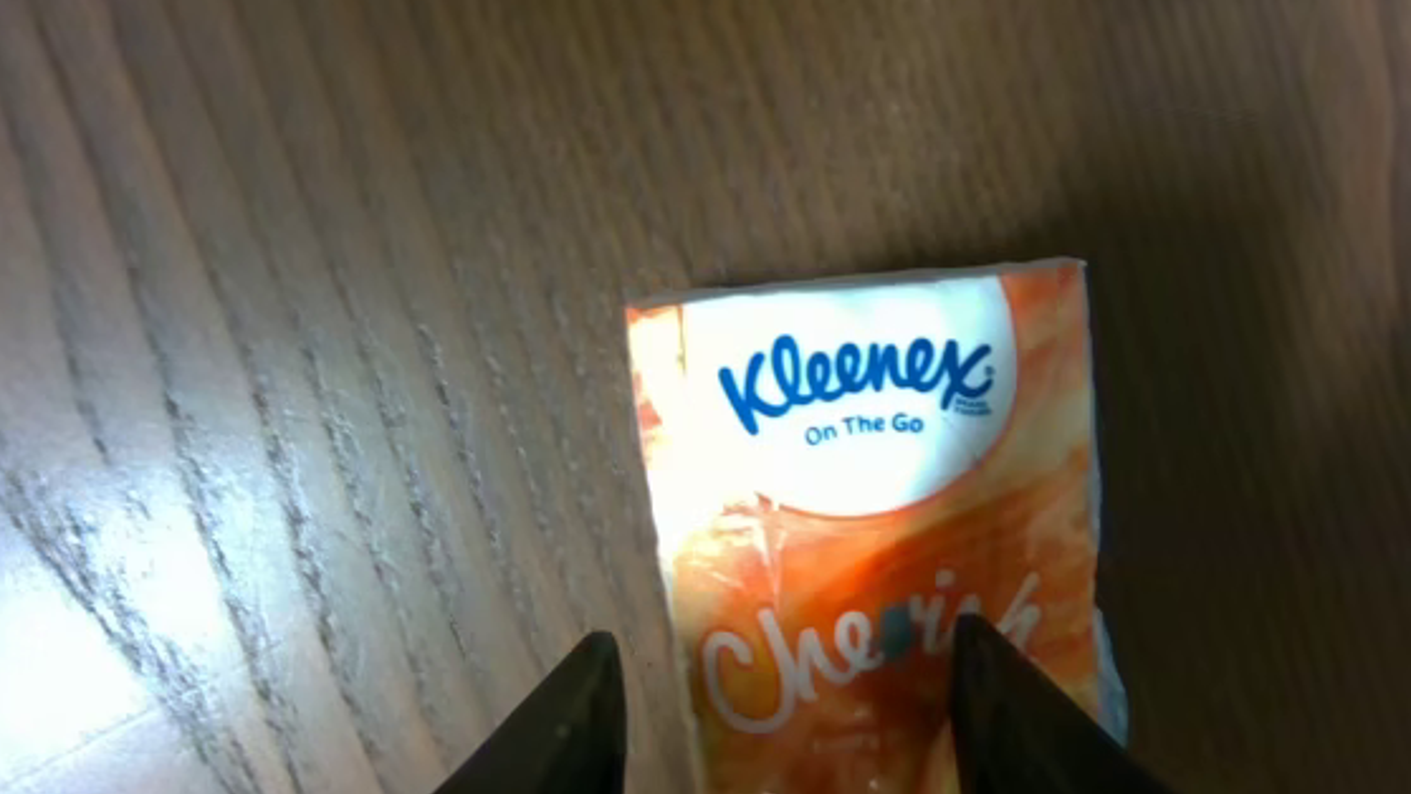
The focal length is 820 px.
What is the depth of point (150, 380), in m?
0.102
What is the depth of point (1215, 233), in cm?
12.5
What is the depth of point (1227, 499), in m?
0.128
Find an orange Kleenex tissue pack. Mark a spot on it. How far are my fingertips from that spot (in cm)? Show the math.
Where the fingertips would meet: pixel (764, 697), depth: about 9.5 cm
Orange Kleenex tissue pack: pixel (866, 408), depth: about 8.6 cm
Forward = object depth - fingertip depth = 8.6 - 9.5 = -0.9 cm
Right of the fingertips: about 1.1 cm
Down from the fingertips: about -3.4 cm
Straight-line distance = sqrt(forward^2 + right^2 + down^2) = sqrt((-0.9)^2 + 1.1^2 + (-3.4)^2) = 3.7 cm
